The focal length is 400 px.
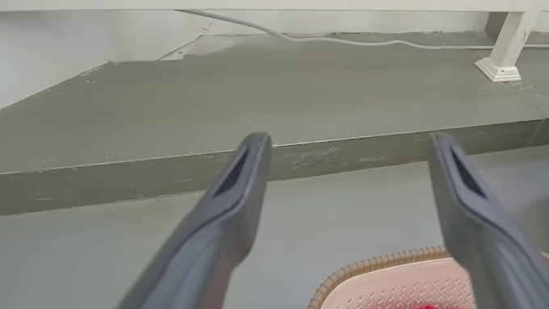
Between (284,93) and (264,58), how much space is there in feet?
0.393

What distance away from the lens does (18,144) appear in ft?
1.896

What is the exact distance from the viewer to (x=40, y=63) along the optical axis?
2.107 ft

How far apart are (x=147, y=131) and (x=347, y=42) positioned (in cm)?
46.2

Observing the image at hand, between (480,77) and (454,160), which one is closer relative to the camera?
(454,160)

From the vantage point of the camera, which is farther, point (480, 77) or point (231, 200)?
point (480, 77)

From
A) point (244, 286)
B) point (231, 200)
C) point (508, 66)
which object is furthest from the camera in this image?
point (508, 66)

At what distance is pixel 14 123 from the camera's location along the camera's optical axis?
608 millimetres

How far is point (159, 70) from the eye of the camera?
721 millimetres

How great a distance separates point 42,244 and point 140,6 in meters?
0.336

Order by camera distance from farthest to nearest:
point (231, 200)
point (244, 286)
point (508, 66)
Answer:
point (508, 66) → point (244, 286) → point (231, 200)

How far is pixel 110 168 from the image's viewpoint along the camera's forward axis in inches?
22.13

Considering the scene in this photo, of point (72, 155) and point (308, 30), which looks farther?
point (308, 30)

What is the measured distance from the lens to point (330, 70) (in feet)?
2.430

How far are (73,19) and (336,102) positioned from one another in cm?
43.5

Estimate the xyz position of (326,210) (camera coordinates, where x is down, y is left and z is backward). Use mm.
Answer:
(85, -80, -600)

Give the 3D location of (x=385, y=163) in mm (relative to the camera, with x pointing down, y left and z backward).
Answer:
(15, -190, -658)

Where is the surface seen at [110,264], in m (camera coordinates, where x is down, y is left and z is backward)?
(0.137, 0.203, -0.540)

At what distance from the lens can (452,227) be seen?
8.1cm

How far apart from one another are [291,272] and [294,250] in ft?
0.105

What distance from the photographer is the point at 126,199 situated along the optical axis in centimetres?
60.5

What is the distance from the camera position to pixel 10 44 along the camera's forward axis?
0.591 m

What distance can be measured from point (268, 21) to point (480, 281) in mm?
817
